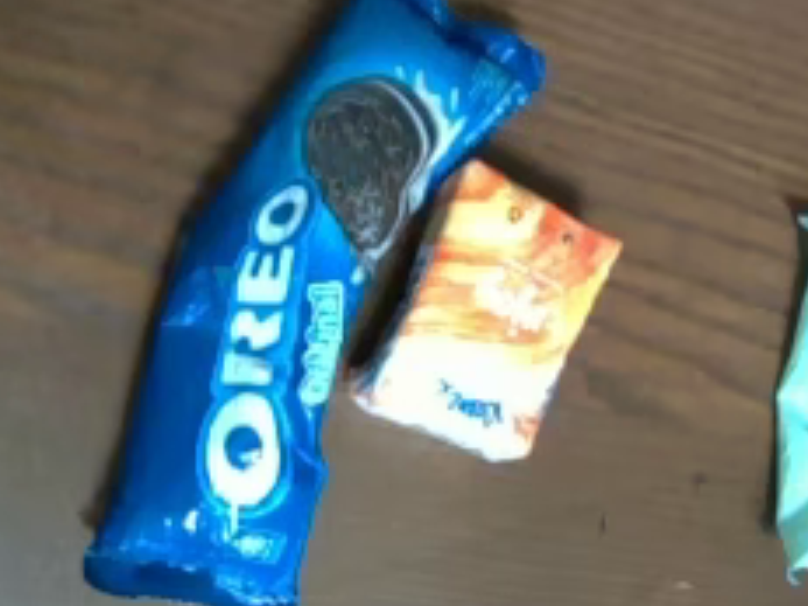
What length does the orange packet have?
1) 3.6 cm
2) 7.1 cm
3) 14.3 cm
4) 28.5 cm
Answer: 2)
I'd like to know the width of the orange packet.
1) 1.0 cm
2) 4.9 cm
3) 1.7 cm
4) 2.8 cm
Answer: 2)
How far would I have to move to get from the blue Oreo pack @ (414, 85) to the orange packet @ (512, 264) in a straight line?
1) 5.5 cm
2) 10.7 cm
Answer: 1)
